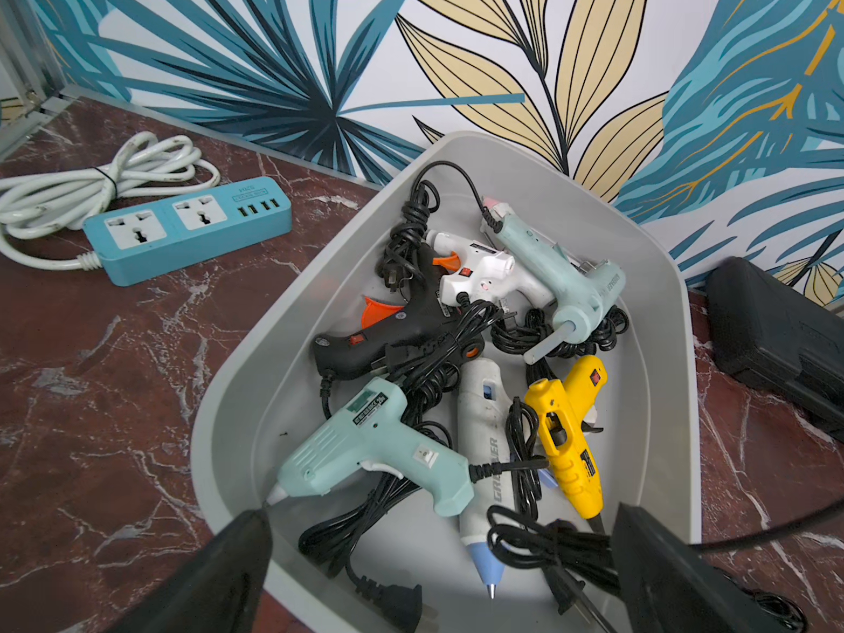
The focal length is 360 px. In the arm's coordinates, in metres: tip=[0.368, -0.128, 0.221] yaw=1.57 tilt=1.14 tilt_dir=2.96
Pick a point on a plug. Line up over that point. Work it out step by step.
Plug: at (400, 600)
Going straight down, the gripper lands at: (338, 569)
Gap right in the picture ≈ 0.043 m
Gap up in the picture ≈ -0.016 m
Picture right, in the arm's axes = (cos(yaw), sin(yaw)) = (cos(1.57), sin(1.57)) = (0.001, 1.000)
Picture up, in the arm's axes = (-sin(yaw), cos(yaw)) = (-1.000, 0.001)
Move = gap right · picture right + gap up · picture up = 0.043 · (0.001, 1.000) + (-0.016) · (-1.000, 0.001) = (0.016, 0.043) m
Target = tip + move = (0.368, -0.128) + (0.016, 0.043) = (0.384, -0.085) m
Length of the move = √(0.016² + 0.043²) = 0.046 m
Lined up to begin with (within 0.02 m)? 0.046 ≥ 0.02, so no
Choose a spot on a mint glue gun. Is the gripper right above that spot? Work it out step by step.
Mint glue gun: at (587, 293)
Going straight down, the gripper lands at: (338, 569)
Gap right in the picture ≈ 0.207 m
Gap up in the picture ≈ 0.223 m
Picture right, in the arm's axes = (cos(yaw), sin(yaw)) = (cos(1.57), sin(1.57)) = (0.001, 1.000)
Picture up, in the arm's axes = (-sin(yaw), cos(yaw)) = (-1.000, 0.001)
Move = gap right · picture right + gap up · picture up = 0.207 · (0.001, 1.000) + 0.223 · (-1.000, 0.001) = (-0.223, 0.207) m
Target = tip + move = (0.368, -0.128) + (-0.223, 0.207) = (0.145, 0.079) m
Length of the move = √((-0.223)² + 0.207²) = 0.304 m
Lined up (within 0.02 m)? 0.304 ≥ 0.02, so no
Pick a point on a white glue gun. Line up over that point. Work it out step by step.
White glue gun: at (483, 261)
Going straight down, the gripper lands at: (338, 569)
Gap right in the picture ≈ 0.097 m
Gap up in the picture ≈ 0.242 m
Picture right, in the arm's axes = (cos(yaw), sin(yaw)) = (cos(1.57), sin(1.57)) = (0.001, 1.000)
Picture up, in the arm's axes = (-sin(yaw), cos(yaw)) = (-1.000, 0.001)
Move = gap right · picture right + gap up · picture up = 0.097 · (0.001, 1.000) + 0.242 · (-1.000, 0.001) = (-0.242, 0.097) m
Target = tip + move = (0.368, -0.128) + (-0.242, 0.097) = (0.126, -0.031) m
Length of the move = √((-0.242)² + 0.097²) = 0.261 m
Lined up to begin with (within 0.02 m)? 0.261 ≥ 0.02, so no
